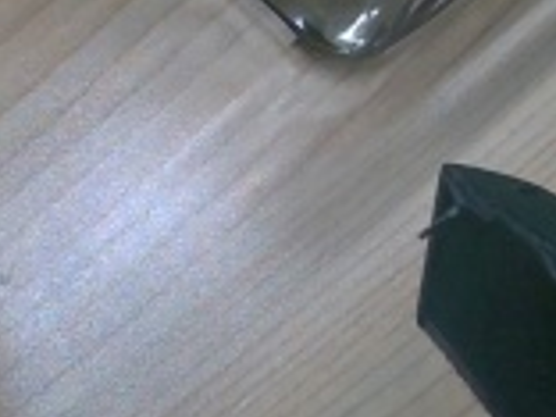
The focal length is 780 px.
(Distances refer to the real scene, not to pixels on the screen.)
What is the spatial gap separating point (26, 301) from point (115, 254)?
0.057 ft

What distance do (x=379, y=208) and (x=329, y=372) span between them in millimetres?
32

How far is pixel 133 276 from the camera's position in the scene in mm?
131

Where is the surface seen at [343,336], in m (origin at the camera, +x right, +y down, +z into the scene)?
(0.010, 0.022, 0.134)

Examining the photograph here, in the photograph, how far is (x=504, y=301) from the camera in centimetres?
9.4

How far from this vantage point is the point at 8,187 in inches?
5.20

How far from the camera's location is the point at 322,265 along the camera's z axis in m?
0.139

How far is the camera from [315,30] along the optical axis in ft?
0.493

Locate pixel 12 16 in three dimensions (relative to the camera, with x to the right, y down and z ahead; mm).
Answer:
(-52, -38, 145)

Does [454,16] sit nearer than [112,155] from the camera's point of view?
No

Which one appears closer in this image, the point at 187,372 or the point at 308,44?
the point at 187,372

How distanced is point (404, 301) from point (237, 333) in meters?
0.030

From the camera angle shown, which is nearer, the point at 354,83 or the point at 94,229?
the point at 94,229

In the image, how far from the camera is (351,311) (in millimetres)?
136

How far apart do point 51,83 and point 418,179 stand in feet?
0.230

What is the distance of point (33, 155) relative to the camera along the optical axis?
0.444 ft

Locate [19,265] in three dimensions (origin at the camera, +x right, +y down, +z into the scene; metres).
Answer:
(-0.044, 0.010, 0.127)

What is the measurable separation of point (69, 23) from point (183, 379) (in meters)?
0.072

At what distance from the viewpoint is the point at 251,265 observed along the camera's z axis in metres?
0.136

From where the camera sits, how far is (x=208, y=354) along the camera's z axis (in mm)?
129

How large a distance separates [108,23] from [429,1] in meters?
0.060
